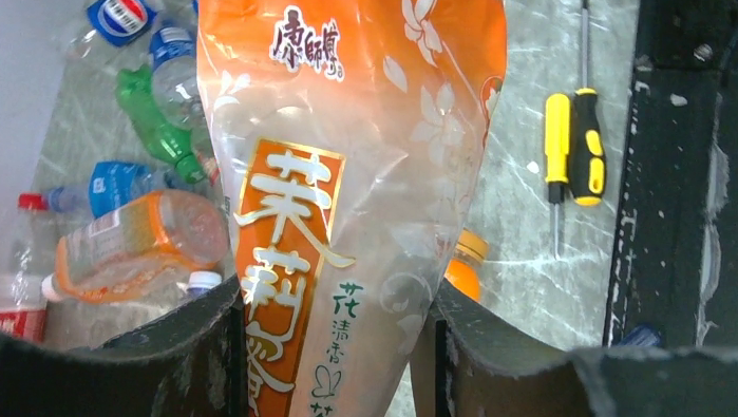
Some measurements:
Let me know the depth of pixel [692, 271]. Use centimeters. 36 cm from the camera.
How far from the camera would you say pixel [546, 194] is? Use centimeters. I'd estimate 41 cm.
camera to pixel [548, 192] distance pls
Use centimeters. Roughly 40 cm from the viewpoint.
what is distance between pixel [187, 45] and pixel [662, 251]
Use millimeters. Close to 481 mm.
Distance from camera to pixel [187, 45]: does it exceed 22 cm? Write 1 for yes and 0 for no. 1
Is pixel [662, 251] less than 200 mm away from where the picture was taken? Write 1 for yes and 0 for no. 0
